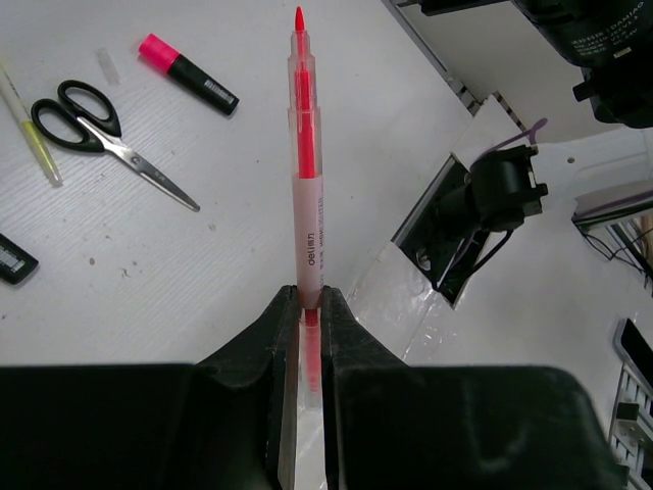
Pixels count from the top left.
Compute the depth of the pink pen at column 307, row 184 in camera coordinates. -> 11.7 cm
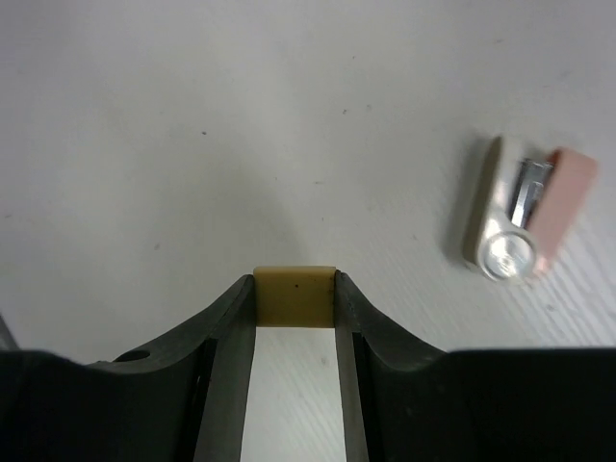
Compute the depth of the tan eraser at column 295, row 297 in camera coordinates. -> 14.1 cm
